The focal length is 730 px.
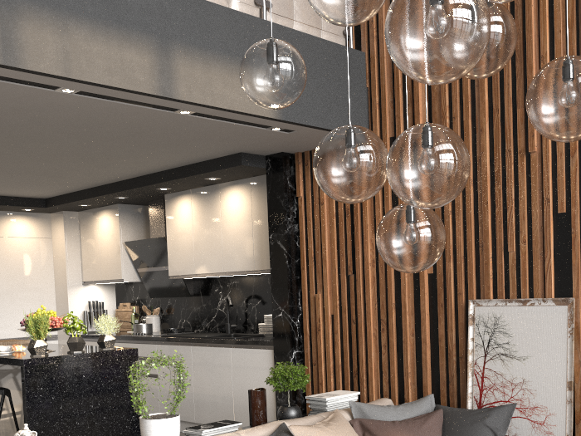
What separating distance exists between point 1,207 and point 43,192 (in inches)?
25.1

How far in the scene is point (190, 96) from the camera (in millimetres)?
4322

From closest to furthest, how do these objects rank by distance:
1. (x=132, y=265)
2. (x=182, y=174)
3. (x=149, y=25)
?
(x=149, y=25)
(x=182, y=174)
(x=132, y=265)

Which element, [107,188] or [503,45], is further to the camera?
[107,188]

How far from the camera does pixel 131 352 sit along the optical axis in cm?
565

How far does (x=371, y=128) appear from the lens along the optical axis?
5407 millimetres

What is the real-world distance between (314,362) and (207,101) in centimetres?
231

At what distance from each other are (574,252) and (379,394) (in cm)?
181

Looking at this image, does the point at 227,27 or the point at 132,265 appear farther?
the point at 132,265

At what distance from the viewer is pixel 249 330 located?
7.04 m

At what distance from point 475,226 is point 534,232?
44 cm

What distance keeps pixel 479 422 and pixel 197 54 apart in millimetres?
2676

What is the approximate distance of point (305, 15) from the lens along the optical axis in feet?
16.9

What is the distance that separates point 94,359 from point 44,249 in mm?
3522

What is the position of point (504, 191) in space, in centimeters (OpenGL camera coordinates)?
(135, 17, -458)

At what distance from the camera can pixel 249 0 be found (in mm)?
4821

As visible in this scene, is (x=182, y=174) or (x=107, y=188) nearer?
(x=182, y=174)

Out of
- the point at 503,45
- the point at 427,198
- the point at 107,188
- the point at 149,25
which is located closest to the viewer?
the point at 427,198

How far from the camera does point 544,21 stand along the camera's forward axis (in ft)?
14.5

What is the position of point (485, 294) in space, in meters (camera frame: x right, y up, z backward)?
(1.25, -0.49, -4.60)

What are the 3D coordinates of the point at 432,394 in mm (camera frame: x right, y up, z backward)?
(918, -1128, -4543)

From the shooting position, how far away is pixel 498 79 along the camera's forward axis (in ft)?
15.3

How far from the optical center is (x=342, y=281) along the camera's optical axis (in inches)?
217
